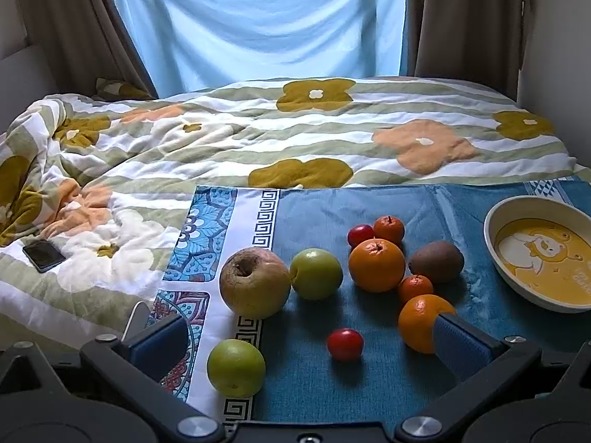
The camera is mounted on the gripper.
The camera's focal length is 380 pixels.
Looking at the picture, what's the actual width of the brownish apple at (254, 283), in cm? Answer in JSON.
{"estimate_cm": 7.3}
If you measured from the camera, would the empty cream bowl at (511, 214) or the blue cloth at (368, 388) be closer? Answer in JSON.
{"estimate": "blue cloth"}
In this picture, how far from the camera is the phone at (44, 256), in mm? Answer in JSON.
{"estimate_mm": 757}
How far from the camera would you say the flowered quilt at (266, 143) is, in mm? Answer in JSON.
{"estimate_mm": 1095}
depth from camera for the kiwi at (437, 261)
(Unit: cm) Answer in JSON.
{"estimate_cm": 40.0}
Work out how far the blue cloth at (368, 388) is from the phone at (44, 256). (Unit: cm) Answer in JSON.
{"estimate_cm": 82.4}
